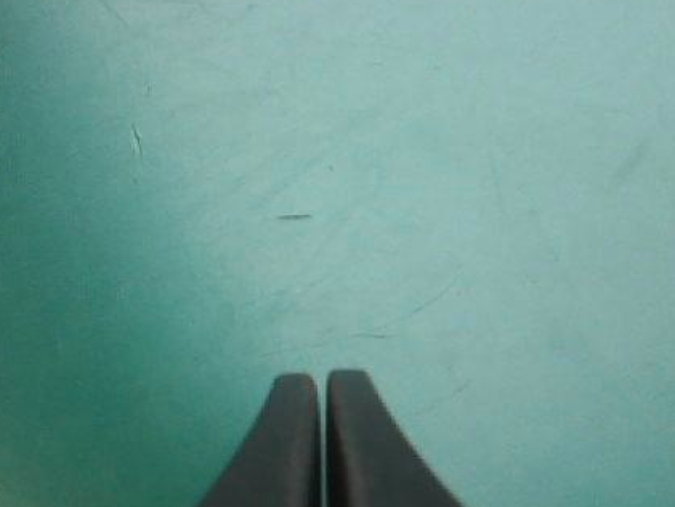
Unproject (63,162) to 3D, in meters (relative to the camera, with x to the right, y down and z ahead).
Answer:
(-0.079, -0.026, 0.227)

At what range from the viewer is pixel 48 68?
23.4 centimetres

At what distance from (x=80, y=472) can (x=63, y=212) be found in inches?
2.80

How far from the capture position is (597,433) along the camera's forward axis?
216 mm

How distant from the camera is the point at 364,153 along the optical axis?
0.233m

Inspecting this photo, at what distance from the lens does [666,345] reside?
223 millimetres

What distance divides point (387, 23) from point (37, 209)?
118 mm

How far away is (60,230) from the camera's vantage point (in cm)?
22.2

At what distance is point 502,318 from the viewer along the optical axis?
0.222 meters

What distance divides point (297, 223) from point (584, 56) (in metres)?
0.103

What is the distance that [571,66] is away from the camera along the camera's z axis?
0.243 meters

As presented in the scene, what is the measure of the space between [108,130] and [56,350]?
65 millimetres

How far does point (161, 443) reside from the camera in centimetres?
21.0

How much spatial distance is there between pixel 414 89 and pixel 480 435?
10.2 centimetres

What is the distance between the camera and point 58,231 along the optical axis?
22.2cm

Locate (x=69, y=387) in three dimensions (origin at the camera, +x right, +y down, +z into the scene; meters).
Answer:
(-0.071, 0.036, 0.212)

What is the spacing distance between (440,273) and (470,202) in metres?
0.023

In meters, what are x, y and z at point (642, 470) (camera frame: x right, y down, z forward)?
(0.080, 0.057, 0.214)
